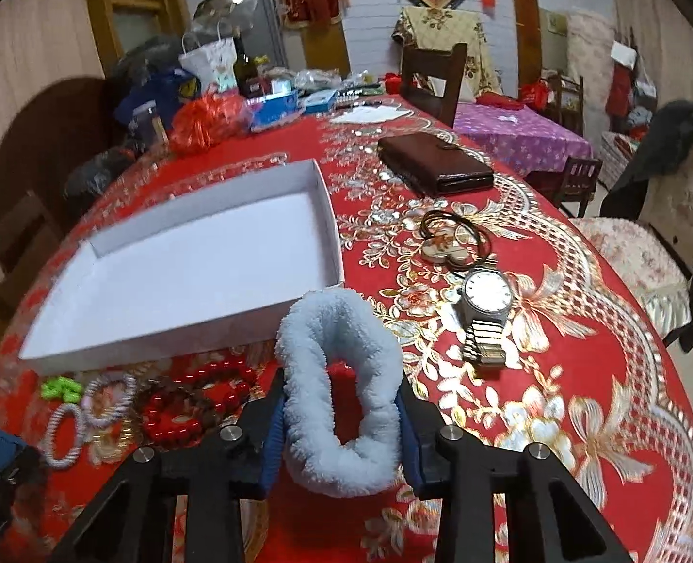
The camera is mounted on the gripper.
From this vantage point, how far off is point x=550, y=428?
Approx. 115 millimetres
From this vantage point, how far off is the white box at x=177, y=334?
Approx. 162 millimetres
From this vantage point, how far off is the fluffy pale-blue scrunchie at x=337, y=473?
Approx. 76 millimetres
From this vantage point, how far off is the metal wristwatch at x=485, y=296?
Approx. 170 millimetres
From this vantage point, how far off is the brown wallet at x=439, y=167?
Approx. 295 millimetres
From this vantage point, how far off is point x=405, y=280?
Approx. 206 millimetres
